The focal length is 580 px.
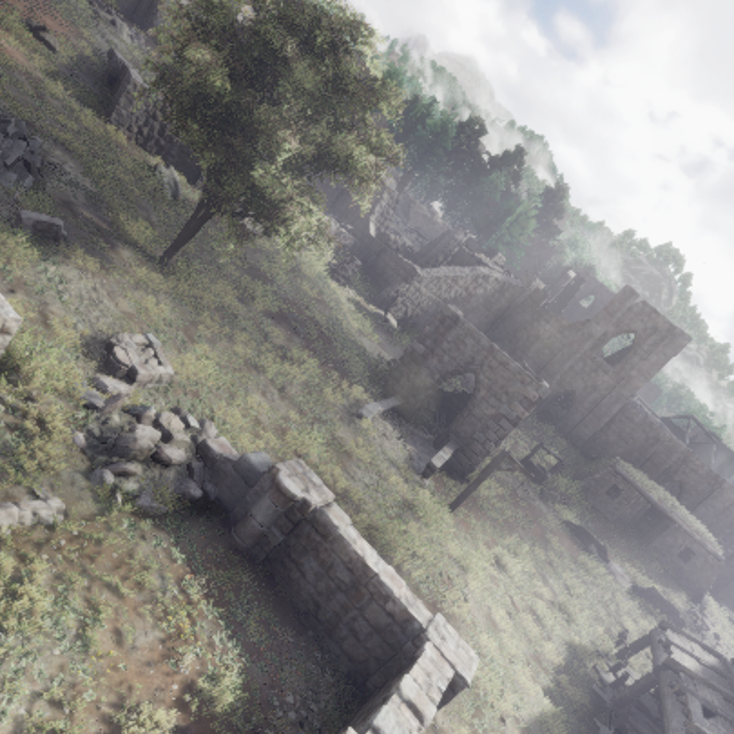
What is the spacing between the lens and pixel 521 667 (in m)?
16.3

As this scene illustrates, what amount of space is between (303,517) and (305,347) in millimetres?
12227

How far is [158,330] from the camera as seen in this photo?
55.9 feet

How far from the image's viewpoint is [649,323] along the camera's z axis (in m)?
43.6

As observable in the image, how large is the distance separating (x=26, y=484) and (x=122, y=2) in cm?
4805

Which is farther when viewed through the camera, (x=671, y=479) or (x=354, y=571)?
(x=671, y=479)

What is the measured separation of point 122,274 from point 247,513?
9.37 metres

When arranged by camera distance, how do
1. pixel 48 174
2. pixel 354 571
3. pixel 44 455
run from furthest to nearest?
pixel 48 174, pixel 354 571, pixel 44 455

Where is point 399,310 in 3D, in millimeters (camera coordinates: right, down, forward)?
(2201, -3659, 41014)

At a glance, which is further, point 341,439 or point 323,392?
point 323,392

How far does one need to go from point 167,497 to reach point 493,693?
9.78m

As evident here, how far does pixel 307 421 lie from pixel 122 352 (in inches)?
280

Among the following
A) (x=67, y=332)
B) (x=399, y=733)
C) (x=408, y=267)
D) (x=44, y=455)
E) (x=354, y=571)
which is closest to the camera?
(x=399, y=733)

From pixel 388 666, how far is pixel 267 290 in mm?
18153

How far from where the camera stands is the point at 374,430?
69.7 feet

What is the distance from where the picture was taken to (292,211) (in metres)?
16.1

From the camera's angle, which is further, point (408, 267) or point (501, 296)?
point (501, 296)

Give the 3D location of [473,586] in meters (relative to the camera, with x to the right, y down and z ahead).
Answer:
(3.40, 7.05, 18.01)

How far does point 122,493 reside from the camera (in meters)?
11.2

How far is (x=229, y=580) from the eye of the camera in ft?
37.8

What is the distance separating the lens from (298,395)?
2019 cm

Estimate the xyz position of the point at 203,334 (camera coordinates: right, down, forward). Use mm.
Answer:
(-5402, -988, 19129)

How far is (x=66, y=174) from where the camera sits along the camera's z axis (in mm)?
20116
